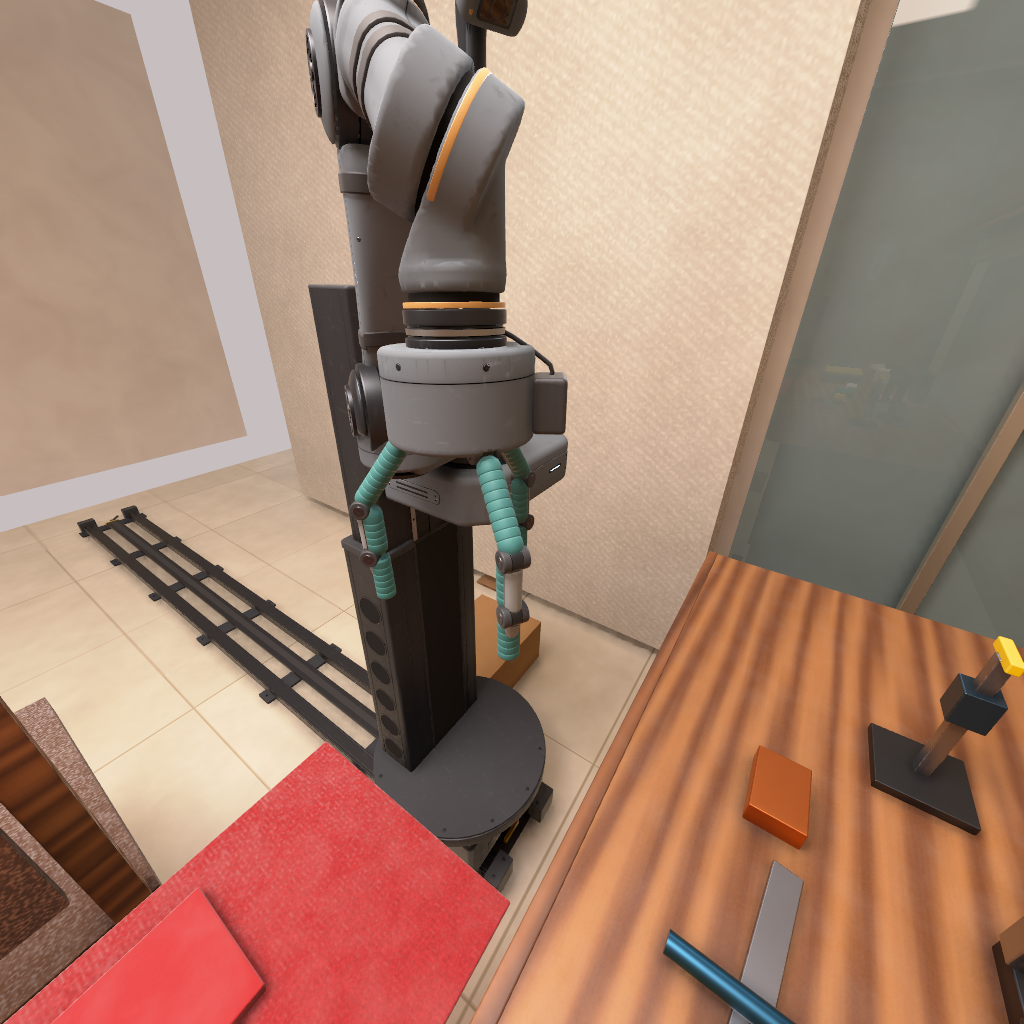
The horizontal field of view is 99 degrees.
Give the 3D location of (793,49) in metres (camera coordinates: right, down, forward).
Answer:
(0.579, -0.952, 0.889)

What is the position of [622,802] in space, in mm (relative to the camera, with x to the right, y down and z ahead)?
(135, 355, 529)

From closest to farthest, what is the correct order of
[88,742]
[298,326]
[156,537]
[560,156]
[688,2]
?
[688,2] → [560,156] → [88,742] → [298,326] → [156,537]

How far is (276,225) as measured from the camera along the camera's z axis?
1969mm

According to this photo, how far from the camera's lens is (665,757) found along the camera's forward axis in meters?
0.580

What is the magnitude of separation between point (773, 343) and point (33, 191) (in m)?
4.100

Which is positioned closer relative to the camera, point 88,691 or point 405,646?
point 405,646

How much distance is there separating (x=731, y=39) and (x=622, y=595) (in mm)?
1528

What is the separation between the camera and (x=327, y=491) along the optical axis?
8.561ft

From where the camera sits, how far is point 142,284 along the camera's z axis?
308.7 centimetres

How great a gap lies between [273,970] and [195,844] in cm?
104.9

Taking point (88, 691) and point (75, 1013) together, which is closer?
point (75, 1013)

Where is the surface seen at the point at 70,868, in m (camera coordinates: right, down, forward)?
(-0.512, 0.414, 0.502)

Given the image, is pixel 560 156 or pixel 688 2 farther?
pixel 560 156

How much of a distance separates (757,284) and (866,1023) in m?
1.258

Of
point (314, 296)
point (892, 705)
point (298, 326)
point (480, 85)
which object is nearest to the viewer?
point (480, 85)

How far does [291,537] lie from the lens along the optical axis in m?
2.439

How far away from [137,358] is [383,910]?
13.446 ft

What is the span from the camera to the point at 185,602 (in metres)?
1.880

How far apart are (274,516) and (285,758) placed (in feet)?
5.559

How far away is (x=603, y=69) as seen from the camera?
42.47 inches

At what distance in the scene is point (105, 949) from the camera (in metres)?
0.396

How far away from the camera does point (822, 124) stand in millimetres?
906
